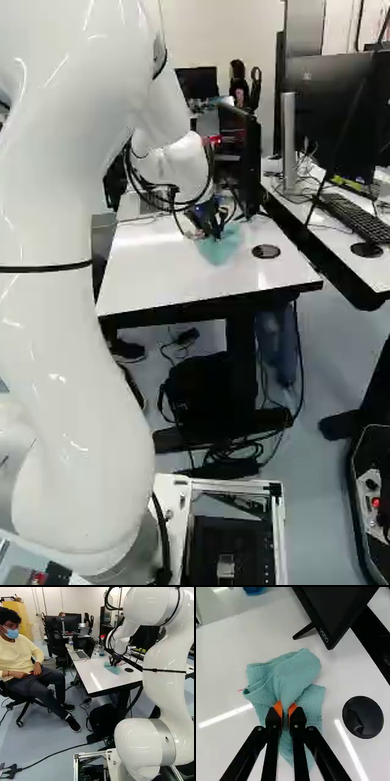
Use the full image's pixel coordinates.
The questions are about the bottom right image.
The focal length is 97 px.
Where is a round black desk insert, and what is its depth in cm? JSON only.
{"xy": [362, 716], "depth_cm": 20.7}
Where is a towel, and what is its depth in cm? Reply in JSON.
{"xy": [293, 676], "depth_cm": 17.3}
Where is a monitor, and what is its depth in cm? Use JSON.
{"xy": [337, 607], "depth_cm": 14.1}
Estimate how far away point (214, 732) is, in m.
0.207
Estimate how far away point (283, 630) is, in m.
0.262
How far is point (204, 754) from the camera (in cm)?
19.8
